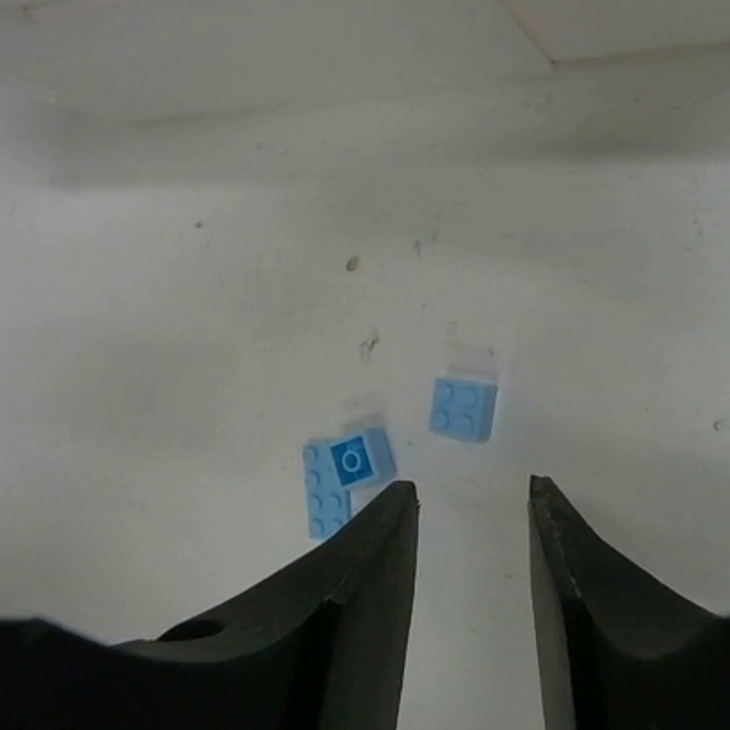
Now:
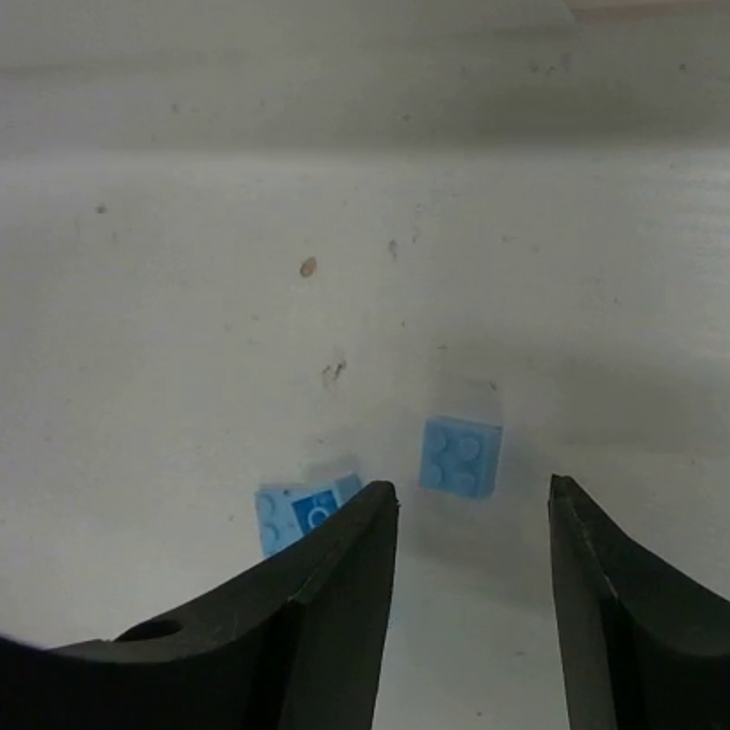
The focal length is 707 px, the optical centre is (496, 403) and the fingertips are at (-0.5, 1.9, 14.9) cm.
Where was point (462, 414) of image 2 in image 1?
[466, 376]
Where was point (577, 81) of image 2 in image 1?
[558, 114]
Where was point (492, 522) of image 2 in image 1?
[487, 462]
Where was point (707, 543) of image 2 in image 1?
[658, 479]
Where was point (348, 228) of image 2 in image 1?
[383, 233]
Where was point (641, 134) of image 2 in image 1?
[607, 152]
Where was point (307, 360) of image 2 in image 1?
[348, 337]
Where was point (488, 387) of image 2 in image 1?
[487, 353]
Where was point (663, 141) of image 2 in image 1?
[623, 157]
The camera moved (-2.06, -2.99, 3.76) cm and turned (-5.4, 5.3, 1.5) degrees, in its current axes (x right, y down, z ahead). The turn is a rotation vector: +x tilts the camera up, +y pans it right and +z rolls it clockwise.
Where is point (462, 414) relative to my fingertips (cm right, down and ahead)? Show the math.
In image 1: (466, 376)
Lens distortion: small
With the camera's turn undone = (466, 376) rotated by (5.4, -5.3, -1.5) degrees = (398, 310)
Shift in y = 310 - 414 = -104 px
Pixels from centre = 310 - 403 = -93 px
Depth = (focal length * move down - pixels from centre * move ahead) / shift = (707 * (-2.99) - (-93) * 3.76) / (-104) = (-2113.93 - (-349.68)) / (-104) = -1764.25 / (-104) = 17.0 cm
Right of the camera = (x - centre x) * depth / focal length = (462 - 496) * 17.0 / 707 = -0.8 cm
Down from the camera = (y - centre y) * depth / focal length = (414 - 403) * 17.0 / 707 = 0.3 cm
Offset = (right, down, depth) - fingertips = (-0.8, 0.3, 17.0) - (-0.5, 1.9, 14.9) = (-0.3, -1.6, 2.1) cm
Between the fingers? no
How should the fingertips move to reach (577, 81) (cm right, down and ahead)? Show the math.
In image 1: (558, 114)
Lens distortion: small
With the camera's turn undone = (558, 114) rotated by (5.4, -5.3, -1.5) degrees = (485, 33)
Shift in x = 485 - 577 = -92 px
Pixels from centre = 485 - 496 = -11 px
Depth = (focal length * move right - pixels from centre * move ahead) / shift = (707 * (-2.06) - (-11) * 3.76) / (-92) = (-1456.42 - (-41.36)) / (-92) = -1415.06 / (-92) = 15.4 cm
Right of the camera = (x - centre x) * depth / focal length = (577 - 496) * 15.4 / 707 = 1.8 cm
Down from the camera = (y - centre y) * depth / focal length = (81 - 403) * 15.4 / 707 = -7.0 cm
Offset = (right, down, depth) - fingertips = (1.8, -7.0, 15.4) - (-0.5, 1.9, 14.9) = (2.3, -8.9, 0.5) cm
Between the fingers? no
